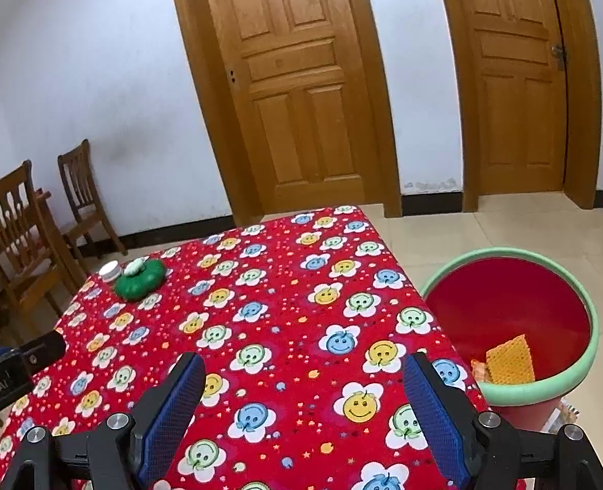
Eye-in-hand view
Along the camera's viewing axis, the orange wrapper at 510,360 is 39 cm out.
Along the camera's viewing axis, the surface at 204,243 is 54 cm out.
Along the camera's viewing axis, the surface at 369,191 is 184 cm out.
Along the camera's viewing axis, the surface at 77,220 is 192 cm out.
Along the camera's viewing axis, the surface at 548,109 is 136 cm out.
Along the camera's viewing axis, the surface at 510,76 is 133 cm out.
